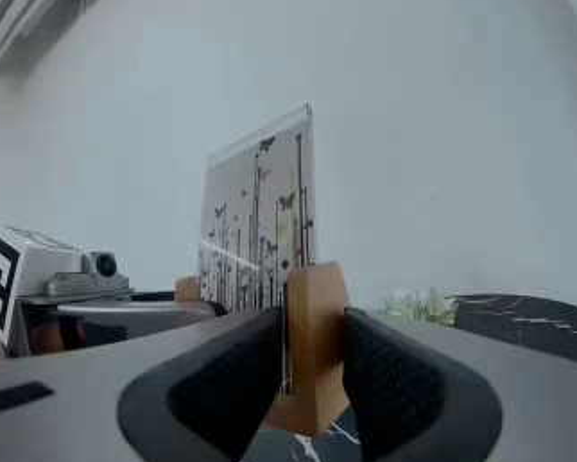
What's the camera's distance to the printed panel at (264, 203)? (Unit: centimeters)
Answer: 13.7 cm
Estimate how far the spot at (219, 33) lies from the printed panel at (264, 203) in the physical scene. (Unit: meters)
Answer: 1.037 m
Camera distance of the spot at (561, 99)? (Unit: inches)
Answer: 19.3 in
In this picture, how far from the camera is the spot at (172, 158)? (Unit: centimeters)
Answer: 96.7 cm
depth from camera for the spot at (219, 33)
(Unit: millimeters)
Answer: 837 mm
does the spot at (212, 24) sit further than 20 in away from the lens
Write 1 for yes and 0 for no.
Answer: 1
